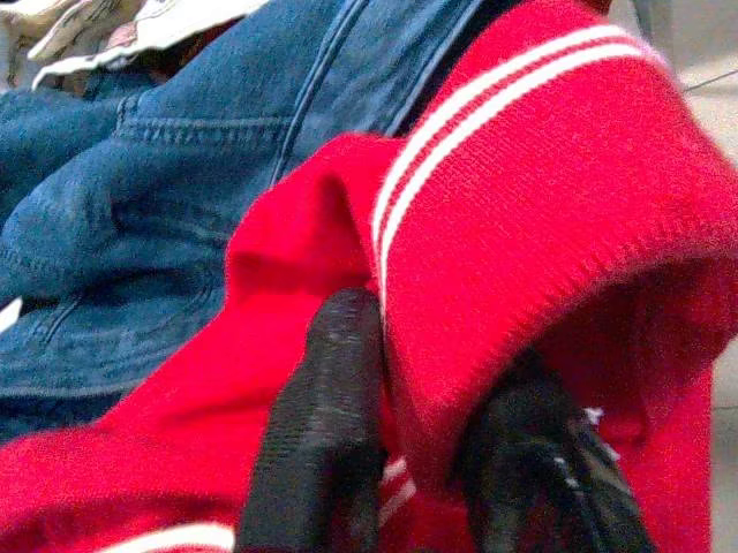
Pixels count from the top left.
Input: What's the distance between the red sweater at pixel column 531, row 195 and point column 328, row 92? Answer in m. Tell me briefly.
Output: I get 0.127 meters.
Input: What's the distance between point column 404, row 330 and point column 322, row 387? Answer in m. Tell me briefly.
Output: I get 0.015 meters.
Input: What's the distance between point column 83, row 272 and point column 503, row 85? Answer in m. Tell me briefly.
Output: I get 0.223 meters.
